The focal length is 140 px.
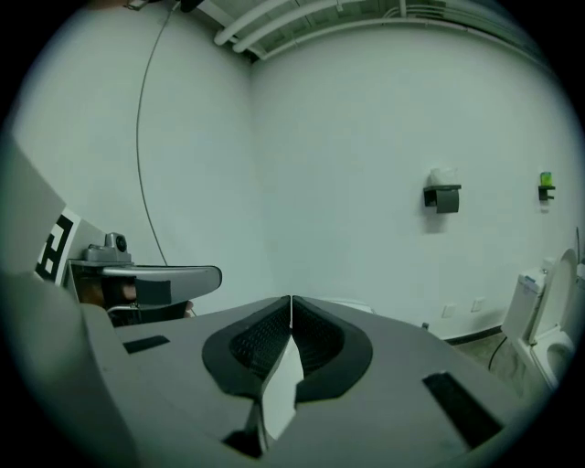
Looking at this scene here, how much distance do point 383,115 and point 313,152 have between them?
0.48 m

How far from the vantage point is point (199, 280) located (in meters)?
0.11

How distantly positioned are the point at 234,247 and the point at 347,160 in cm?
83.6

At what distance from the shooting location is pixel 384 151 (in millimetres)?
619

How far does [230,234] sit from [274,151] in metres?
0.66

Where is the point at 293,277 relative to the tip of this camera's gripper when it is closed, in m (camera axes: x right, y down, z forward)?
(0.013, 0.291, 0.889)

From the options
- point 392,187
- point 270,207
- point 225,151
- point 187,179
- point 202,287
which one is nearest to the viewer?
point 202,287

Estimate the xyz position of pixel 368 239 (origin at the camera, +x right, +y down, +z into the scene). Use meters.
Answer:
(0.434, 0.045, 0.735)

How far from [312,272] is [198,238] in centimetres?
72.0

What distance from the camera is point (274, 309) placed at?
0.278ft

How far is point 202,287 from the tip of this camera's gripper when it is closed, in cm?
7.6

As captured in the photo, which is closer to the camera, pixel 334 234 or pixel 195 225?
pixel 195 225

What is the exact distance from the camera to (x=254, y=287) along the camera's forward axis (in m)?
0.89

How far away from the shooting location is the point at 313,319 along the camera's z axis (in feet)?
0.25

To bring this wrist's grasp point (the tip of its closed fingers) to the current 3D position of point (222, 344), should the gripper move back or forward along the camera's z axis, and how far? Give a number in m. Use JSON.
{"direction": "back", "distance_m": 0.063}

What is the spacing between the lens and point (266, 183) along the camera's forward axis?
38.61 inches

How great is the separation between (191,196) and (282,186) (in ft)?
1.86

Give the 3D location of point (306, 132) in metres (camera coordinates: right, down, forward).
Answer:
(0.089, -0.646, 0.789)

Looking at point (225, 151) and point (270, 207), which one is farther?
point (270, 207)

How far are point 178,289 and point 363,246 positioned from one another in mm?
834

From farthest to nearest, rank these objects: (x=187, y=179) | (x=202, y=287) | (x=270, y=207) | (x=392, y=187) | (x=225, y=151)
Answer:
1. (x=270, y=207)
2. (x=225, y=151)
3. (x=392, y=187)
4. (x=187, y=179)
5. (x=202, y=287)

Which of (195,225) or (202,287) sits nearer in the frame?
(202,287)

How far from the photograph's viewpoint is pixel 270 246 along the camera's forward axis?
1.05 m

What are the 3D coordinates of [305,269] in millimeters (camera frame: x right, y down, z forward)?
(88, 266, 941)

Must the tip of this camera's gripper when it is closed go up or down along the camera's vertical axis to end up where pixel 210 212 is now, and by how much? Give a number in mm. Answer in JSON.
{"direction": "up", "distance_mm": 151}

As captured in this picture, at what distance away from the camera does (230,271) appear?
743mm

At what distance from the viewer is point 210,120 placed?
63.4 centimetres
